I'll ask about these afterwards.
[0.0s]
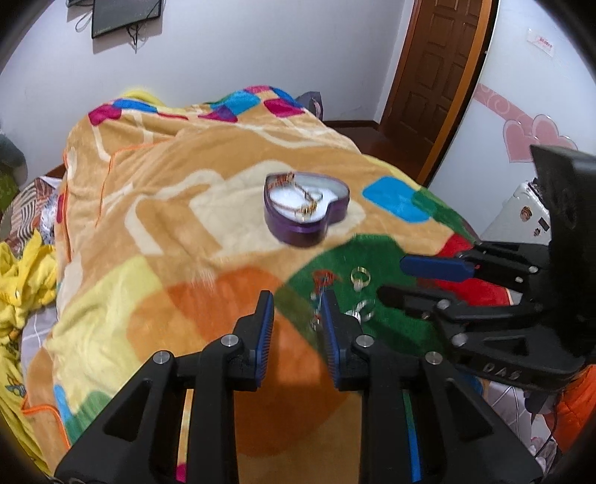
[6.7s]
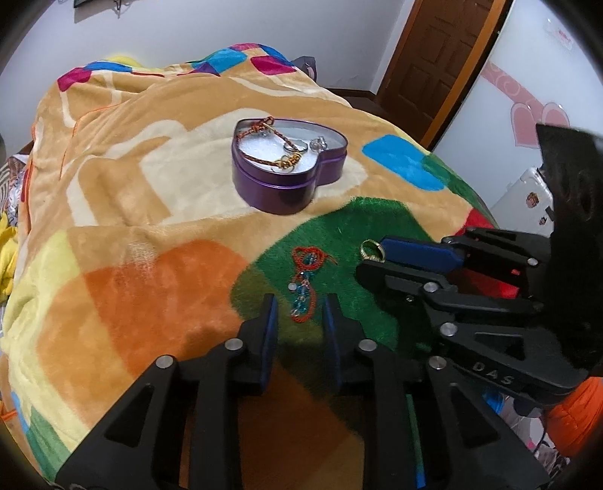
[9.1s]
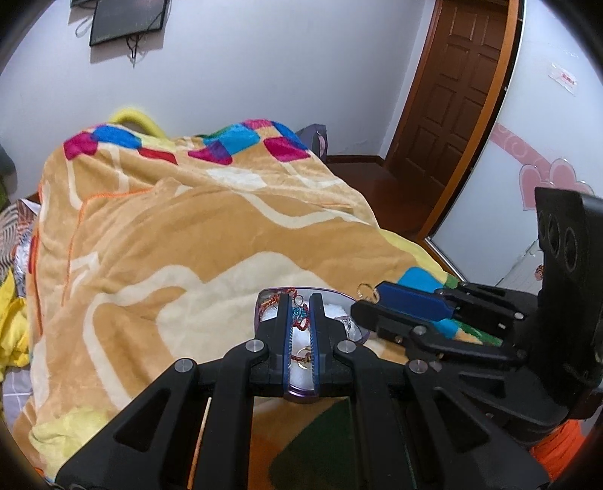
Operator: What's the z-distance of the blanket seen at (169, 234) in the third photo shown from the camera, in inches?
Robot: 8.8
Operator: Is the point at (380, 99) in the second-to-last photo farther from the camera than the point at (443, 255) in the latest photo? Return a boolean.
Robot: true
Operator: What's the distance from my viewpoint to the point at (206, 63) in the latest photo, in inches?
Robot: 34.7
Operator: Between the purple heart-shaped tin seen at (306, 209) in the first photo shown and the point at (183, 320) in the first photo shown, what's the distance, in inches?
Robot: 6.5
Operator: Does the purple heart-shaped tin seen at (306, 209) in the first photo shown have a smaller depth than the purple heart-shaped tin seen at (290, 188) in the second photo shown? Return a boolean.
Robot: false
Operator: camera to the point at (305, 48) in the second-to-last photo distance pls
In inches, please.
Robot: 47.5
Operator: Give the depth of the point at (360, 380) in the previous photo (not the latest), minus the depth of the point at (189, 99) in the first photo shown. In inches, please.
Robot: -40.6
